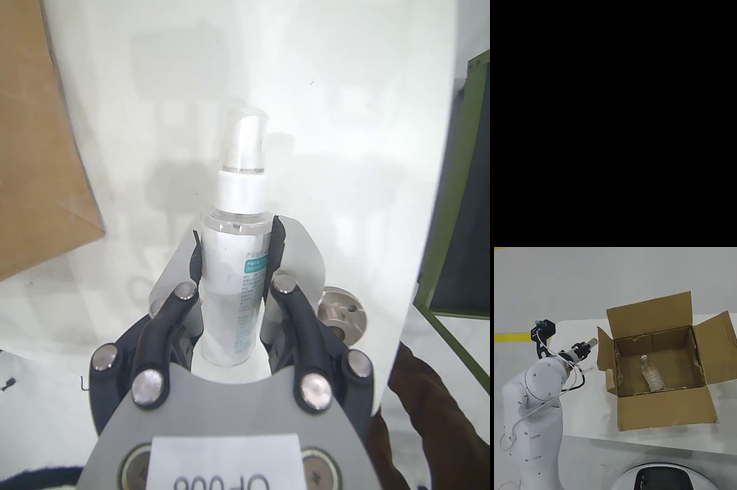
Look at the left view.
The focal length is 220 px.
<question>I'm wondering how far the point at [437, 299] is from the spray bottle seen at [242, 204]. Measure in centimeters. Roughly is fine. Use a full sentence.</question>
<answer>The straight-line distance between the spray bottle seen at [242, 204] and the point at [437, 299] is 80 centimeters.</answer>
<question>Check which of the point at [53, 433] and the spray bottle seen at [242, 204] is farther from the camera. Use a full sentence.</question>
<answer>Measured from the camera, the farther of the point at [53, 433] and the spray bottle seen at [242, 204] is the point at [53, 433].</answer>
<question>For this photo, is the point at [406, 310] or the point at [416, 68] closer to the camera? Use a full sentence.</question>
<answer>For the point at [406, 310] versus the point at [416, 68], closer to the camera is the point at [416, 68].</answer>
